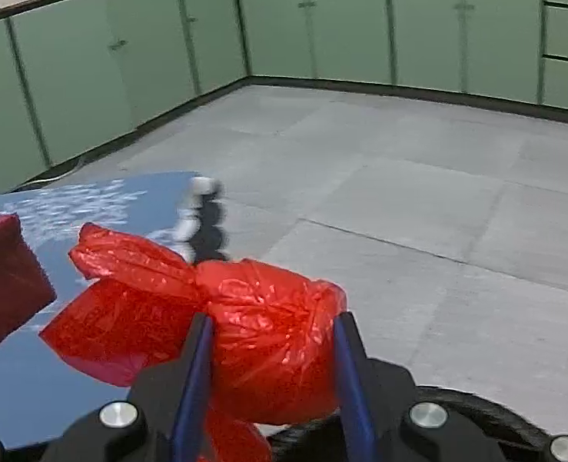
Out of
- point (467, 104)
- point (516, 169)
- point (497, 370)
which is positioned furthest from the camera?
point (467, 104)

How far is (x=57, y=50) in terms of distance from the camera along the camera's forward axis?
167.7 cm

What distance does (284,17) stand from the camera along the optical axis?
2.317 meters

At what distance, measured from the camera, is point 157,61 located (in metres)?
2.111

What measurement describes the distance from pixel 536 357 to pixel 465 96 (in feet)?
4.859

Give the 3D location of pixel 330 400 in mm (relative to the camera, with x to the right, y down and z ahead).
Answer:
(12, 44, 115)

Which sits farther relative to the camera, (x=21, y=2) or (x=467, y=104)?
(x=467, y=104)

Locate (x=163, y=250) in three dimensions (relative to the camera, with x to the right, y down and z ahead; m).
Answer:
(-0.036, 0.006, 0.137)

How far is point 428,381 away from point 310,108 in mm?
1601

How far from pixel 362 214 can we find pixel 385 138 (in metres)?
0.561

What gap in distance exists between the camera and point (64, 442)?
68mm

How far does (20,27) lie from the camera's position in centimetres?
150.9

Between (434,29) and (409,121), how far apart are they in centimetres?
45.7

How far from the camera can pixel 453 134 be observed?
1742mm

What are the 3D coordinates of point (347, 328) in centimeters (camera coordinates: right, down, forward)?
(1.5, 2.4, 11.2)

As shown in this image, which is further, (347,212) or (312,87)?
(312,87)

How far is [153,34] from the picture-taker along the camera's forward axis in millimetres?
2039

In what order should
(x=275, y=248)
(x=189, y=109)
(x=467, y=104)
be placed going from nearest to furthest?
(x=275, y=248)
(x=467, y=104)
(x=189, y=109)

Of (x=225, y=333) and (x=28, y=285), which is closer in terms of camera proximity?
(x=225, y=333)

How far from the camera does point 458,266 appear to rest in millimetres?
1084

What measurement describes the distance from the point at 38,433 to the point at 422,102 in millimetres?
2131

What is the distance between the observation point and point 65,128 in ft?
5.958

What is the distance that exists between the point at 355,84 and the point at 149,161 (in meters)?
1.109
